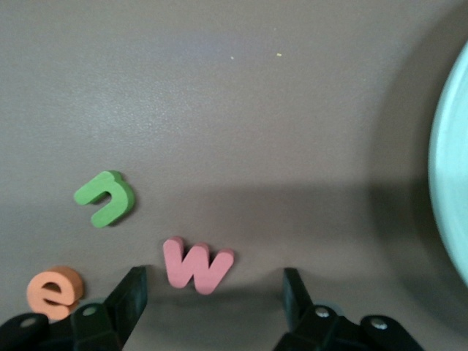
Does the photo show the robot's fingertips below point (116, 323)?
No.
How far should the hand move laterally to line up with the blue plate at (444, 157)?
Right by 10 cm.
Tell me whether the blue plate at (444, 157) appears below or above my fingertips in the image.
Above.
